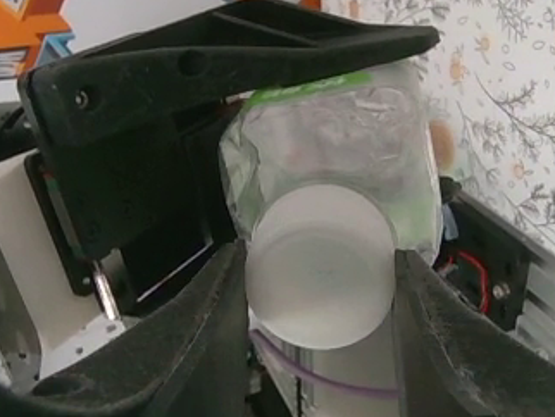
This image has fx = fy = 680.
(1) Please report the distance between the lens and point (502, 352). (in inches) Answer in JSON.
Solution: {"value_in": 3.4}
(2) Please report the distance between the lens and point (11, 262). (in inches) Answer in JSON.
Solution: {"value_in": 8.0}
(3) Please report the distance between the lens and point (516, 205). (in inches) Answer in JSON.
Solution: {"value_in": 17.7}
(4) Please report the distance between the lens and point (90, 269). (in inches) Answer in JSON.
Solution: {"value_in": 8.9}
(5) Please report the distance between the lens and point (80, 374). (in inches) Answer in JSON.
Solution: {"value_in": 3.1}
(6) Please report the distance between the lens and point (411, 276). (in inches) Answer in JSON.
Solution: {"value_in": 4.8}
